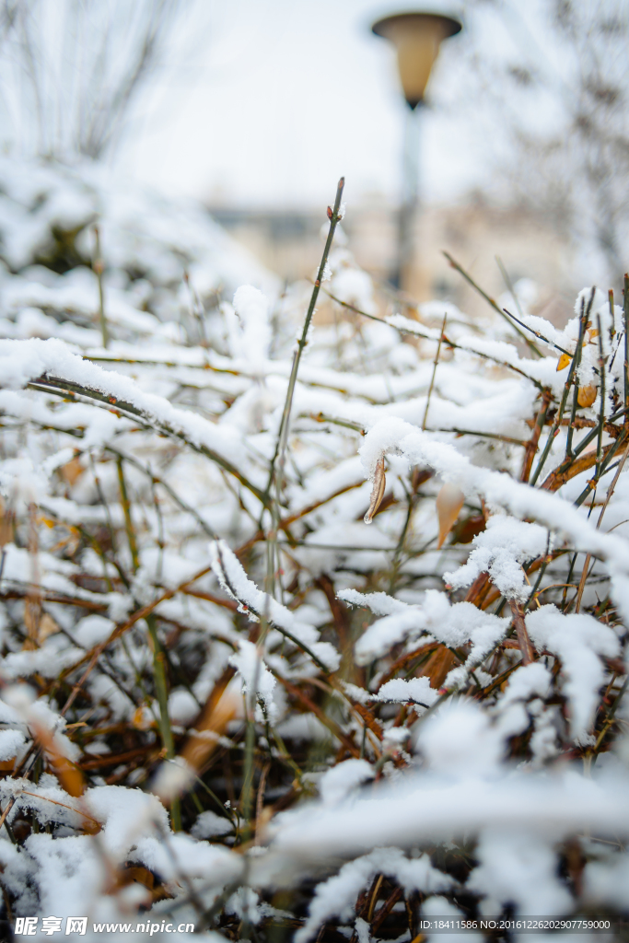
<question>What is the real-world size of the yellow leaf seen at (377, 490) at its longest?</question>
<answer>3.8 cm</answer>
<question>What's the grasp width for the thin stem seen at (101, 287)?</question>
<answer>0.4 cm</answer>
<question>Find which of the thin stem seen at (101, 287) and the yellow leaf seen at (377, 490) lies farther from the camera.</question>
<answer>the thin stem</answer>
